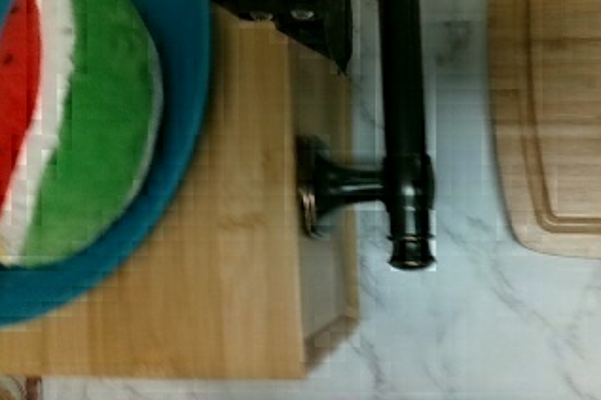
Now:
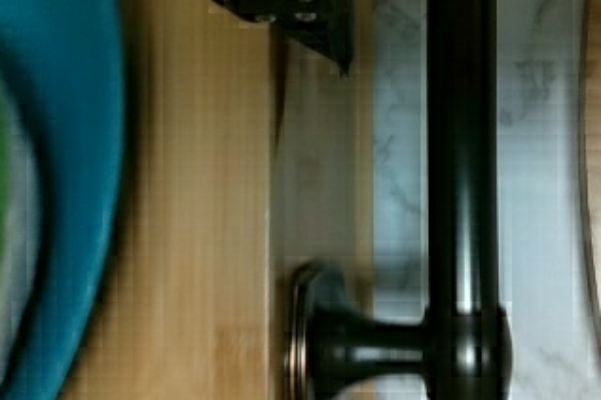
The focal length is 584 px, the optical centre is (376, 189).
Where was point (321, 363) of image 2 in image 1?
[320, 187]
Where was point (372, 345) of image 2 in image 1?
[350, 180]
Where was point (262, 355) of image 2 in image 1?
[289, 163]
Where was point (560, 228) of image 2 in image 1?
[478, 134]
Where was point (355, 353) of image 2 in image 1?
[340, 184]
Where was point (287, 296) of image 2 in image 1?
[299, 142]
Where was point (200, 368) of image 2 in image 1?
[253, 174]
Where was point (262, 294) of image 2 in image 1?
[287, 130]
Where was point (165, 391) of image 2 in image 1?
[233, 188]
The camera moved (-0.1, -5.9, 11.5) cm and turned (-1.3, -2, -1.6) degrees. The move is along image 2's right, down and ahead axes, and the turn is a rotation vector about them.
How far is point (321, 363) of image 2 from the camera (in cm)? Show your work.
In image 1: (320, 187)
Lens distortion: small
With the camera's turn undone = (320, 187) rotated by (1.3, 2, 1.6) degrees = (341, 172)
Parallax in y = 172 − 363 = -191 px
Pixels from centre = 172 − 189 = -17 px
Depth = (focal length × move down − pixels from centre × move ahead) / parallax = (584 × (-5.9) − (-17) × 11.5) / (-191) = (-3445.6 − (-195.5)) / (-191) = -3250.1 / (-191) = 17.0 cm
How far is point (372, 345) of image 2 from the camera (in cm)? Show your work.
In image 1: (350, 180)
Lens distortion: small
With the camera's turn undone = (350, 180) rotated by (1.3, 2, 1.6) degrees = (371, 166)
Parallax in y = 166 − 345 = -179 px
Pixels from centre = 166 − 189 = -23 px
Depth = (focal length × move down − pixels from centre × move ahead) / parallax = (584 × (-5.9) − (-23) × 11.5) / (-179) = (-3445.6 − (-264.5)) / (-179) = -3181.1 / (-179) = 17.8 cm
